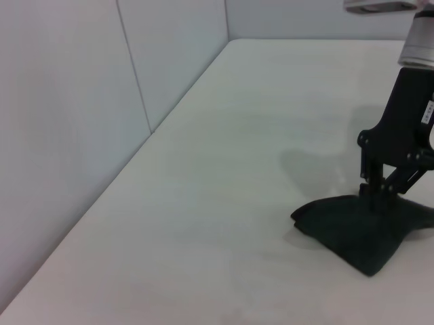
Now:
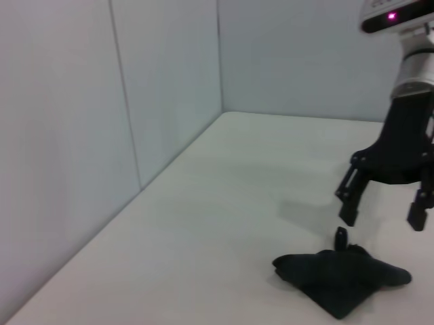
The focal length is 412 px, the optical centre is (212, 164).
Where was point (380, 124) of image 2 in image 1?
[403, 42]
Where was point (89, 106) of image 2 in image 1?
[86, 45]
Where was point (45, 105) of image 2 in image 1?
[37, 47]
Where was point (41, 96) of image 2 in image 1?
[31, 37]
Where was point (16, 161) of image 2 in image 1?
[14, 114]
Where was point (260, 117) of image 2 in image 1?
[271, 43]
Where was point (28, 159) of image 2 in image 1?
[26, 111]
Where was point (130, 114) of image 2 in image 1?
[132, 51]
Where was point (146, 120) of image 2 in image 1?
[150, 56]
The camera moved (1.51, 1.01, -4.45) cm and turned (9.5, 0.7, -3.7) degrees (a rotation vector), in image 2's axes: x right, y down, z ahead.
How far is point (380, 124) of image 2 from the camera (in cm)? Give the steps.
In image 1: (403, 42)
Lens distortion: small
Without the rotation = (403, 42) rotated by (-9.5, -0.7, 3.7) degrees = (396, 126)
Disparity in x = 396 - 380 = 16 px
Pixels from centre = 396 - 212 = 184 px
Depth = (focal length × move right - pixels from centre × move ahead) / disparity = (412 × 1.51 - 184 × (-4.45)) / 16 = (622.12 - (-818.8)) / 16 = 1440.92 / 16 = 90.1 cm
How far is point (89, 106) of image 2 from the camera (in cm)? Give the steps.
In image 1: (86, 45)
Lens distortion: small
Without the rotation = (86, 45) rotated by (-9.5, -0.7, 3.7) degrees = (90, 108)
Disparity in y = 108 - 106 = 2 px, too small to triangulate
Estimated depth ≈ 56.4 cm
